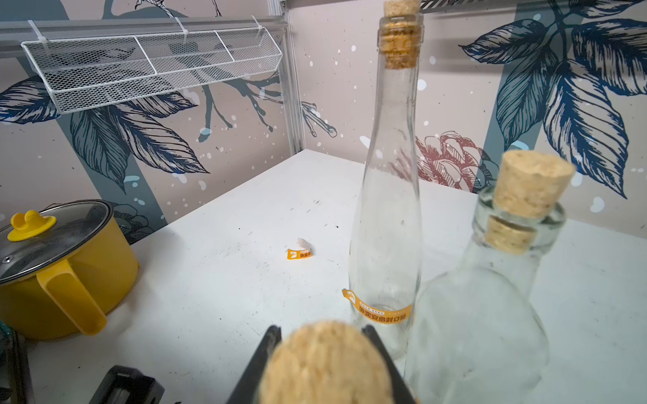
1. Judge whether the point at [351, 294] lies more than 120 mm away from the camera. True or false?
true
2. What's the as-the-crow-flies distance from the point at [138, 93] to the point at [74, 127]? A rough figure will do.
131 mm
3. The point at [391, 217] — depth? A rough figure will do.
209 mm
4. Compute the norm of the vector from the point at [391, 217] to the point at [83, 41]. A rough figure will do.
542 mm
